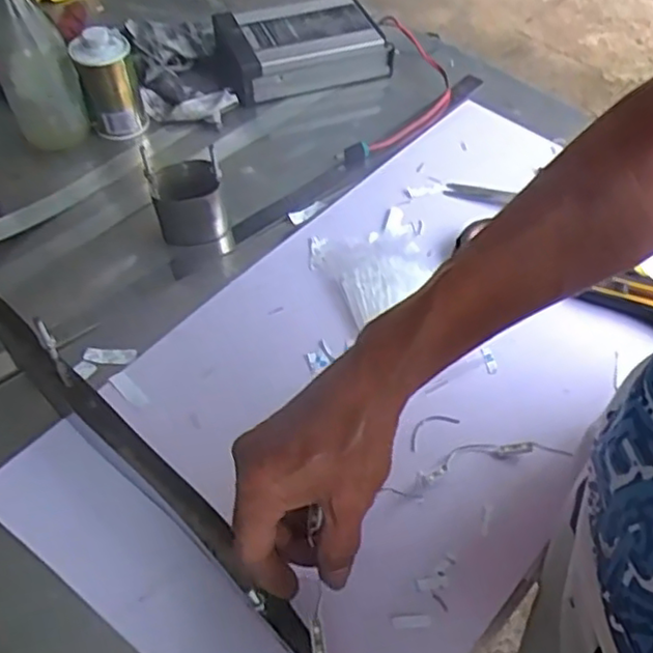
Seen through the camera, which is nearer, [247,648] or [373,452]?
[373,452]

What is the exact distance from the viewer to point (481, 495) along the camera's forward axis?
47.2cm

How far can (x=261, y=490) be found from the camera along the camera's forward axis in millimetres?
342

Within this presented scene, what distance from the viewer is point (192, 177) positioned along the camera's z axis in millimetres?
633

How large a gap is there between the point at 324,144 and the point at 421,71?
18.8cm

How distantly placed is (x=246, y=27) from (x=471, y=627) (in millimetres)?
676

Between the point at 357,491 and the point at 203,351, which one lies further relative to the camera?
the point at 203,351

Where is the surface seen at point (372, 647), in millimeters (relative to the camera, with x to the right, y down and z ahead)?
(28, 196, 410)

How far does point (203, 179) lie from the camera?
0.634m

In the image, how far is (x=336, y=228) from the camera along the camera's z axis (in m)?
0.636

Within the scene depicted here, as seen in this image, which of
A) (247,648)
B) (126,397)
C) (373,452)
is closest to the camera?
(373,452)

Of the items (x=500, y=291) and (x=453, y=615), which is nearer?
(x=500, y=291)

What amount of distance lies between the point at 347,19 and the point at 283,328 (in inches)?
16.91

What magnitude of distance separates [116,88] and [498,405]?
1.644ft

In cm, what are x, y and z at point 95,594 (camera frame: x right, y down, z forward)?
(-14.6, 17.1, 44.0)

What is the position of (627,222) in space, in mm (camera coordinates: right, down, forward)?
(163, -56, 359)

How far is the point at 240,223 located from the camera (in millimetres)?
651

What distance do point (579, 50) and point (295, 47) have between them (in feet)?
6.086

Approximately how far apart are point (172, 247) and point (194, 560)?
303 mm

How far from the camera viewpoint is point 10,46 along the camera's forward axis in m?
0.671

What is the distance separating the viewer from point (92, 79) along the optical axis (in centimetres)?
70.0

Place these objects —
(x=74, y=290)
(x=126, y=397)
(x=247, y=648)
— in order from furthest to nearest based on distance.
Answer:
1. (x=74, y=290)
2. (x=126, y=397)
3. (x=247, y=648)

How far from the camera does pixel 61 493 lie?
48.0 cm
